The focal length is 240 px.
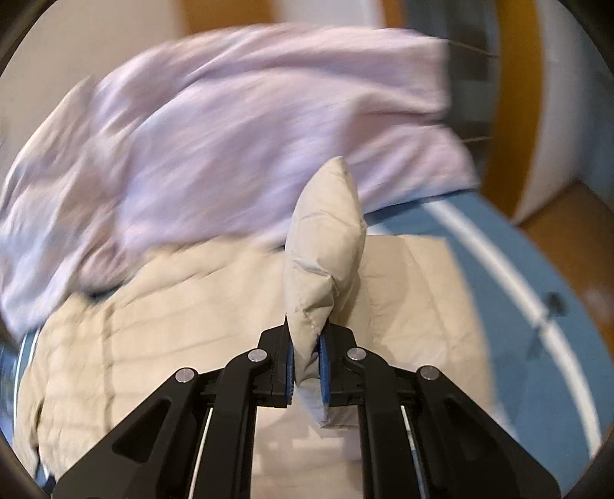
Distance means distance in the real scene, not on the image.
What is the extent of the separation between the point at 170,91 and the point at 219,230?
20.3cm

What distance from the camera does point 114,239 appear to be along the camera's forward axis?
0.306 metres

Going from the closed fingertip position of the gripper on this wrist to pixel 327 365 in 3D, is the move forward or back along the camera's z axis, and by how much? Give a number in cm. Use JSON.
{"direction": "back", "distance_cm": 5.0}

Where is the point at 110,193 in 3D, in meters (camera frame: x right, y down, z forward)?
(-0.285, -0.081, 0.250)

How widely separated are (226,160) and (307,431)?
0.280 m

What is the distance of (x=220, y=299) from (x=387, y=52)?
0.425 metres

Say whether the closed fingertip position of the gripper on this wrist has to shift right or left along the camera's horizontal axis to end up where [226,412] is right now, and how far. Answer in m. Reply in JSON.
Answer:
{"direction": "left", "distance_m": 0.023}

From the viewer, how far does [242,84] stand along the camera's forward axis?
227mm

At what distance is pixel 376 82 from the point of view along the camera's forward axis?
0.272 metres

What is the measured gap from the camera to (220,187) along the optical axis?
0.266 metres

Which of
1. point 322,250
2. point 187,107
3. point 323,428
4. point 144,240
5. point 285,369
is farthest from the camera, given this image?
point 144,240

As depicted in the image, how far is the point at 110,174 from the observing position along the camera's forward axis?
22.7cm

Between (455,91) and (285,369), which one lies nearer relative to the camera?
(285,369)

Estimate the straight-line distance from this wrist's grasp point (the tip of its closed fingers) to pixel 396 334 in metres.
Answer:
0.114

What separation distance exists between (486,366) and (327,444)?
16.3 cm

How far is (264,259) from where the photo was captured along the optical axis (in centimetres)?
29.7

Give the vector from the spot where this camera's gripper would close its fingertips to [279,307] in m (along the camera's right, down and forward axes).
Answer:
(-0.029, 0.023, 0.110)

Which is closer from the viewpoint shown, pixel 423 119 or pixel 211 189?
pixel 211 189

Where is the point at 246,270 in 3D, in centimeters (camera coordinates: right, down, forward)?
(-7.2, 2.6, 28.1)

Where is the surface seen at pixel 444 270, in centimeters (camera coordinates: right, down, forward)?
(16.4, 2.4, 24.7)

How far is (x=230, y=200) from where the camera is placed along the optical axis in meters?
0.279

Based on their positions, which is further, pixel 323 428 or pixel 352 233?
pixel 323 428

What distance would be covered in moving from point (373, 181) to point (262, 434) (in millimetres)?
311

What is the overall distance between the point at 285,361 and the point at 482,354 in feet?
0.687

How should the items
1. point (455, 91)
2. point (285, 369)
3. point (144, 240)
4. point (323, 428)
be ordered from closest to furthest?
point (285, 369) < point (323, 428) < point (144, 240) < point (455, 91)

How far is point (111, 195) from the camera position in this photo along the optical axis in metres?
0.254

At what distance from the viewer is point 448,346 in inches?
7.02
